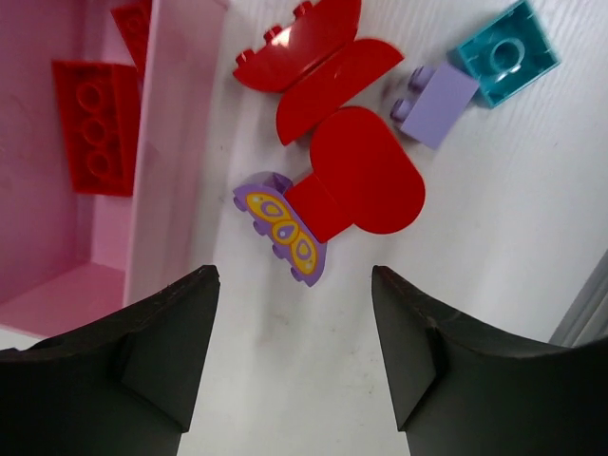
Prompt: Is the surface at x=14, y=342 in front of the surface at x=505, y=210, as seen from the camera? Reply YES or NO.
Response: NO

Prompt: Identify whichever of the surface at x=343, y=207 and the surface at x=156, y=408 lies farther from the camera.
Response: the surface at x=343, y=207

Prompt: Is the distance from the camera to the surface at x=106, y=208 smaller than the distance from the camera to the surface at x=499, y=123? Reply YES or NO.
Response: NO

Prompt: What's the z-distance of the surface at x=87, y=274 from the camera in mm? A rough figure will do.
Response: 220 millimetres

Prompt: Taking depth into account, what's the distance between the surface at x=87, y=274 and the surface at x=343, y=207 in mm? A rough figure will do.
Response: 158 millimetres

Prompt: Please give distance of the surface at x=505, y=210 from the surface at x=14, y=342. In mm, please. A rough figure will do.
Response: 342 millimetres

